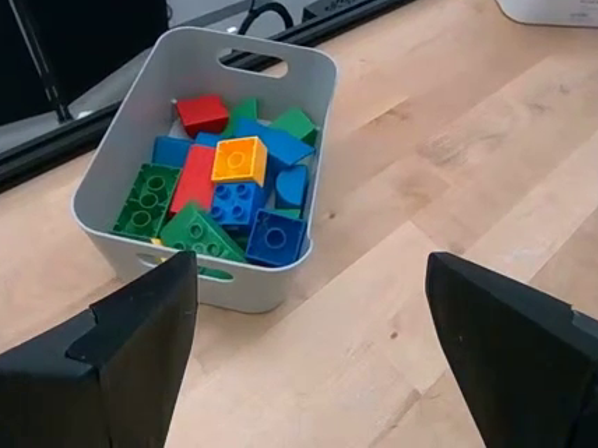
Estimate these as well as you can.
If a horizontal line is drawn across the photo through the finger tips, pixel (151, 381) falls below it.
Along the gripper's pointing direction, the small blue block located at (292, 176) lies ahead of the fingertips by 9.1 inches.
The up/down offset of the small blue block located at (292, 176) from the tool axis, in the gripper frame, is 1.7 inches down.
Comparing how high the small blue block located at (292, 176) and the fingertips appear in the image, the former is higher.
